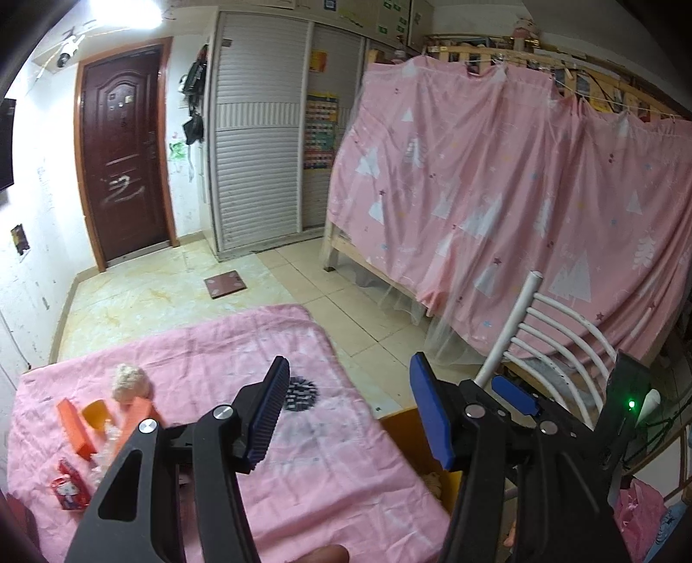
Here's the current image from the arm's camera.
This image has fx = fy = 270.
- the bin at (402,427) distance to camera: 42.3 cm.
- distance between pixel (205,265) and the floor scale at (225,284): 37.9 cm.
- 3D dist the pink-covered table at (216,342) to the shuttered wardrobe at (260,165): 185.5 cm.
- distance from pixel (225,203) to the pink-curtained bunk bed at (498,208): 178.3 cm.
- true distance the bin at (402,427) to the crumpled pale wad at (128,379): 43.2 cm.
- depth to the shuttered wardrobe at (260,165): 177.6 cm.
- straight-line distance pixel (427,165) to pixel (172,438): 143.1 cm.
